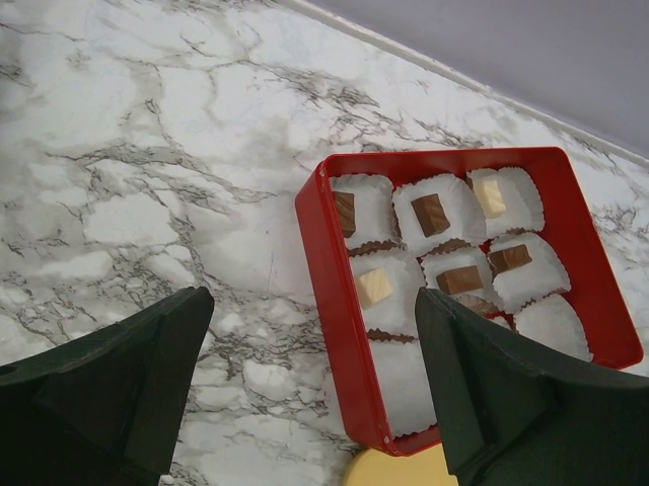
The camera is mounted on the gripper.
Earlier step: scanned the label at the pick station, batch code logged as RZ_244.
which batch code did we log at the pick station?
The batch code logged was RZ_244.
is the box at column 340, row 324 closer than 60 cm to the camera
Return a boolean.
True
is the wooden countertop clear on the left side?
it's white marble-patterned, not wooden; mostly clear on the left
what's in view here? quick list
red box, chocolates in white paper cups, marbled surface, yellow object, gripper fingers
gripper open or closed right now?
The gripper is open.
